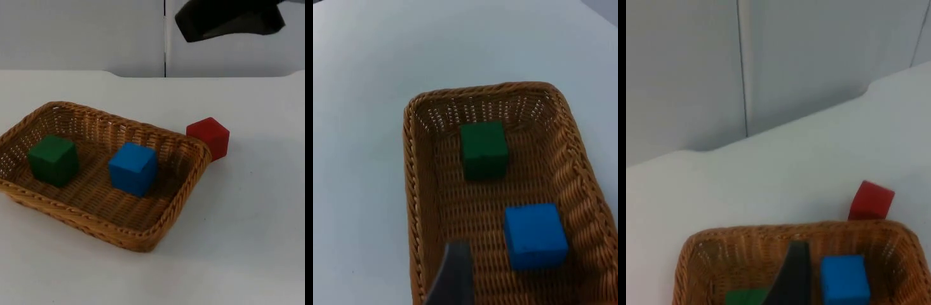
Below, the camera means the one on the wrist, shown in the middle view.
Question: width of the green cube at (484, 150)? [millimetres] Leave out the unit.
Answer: 51

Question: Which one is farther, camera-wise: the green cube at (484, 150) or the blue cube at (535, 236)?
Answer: green cube

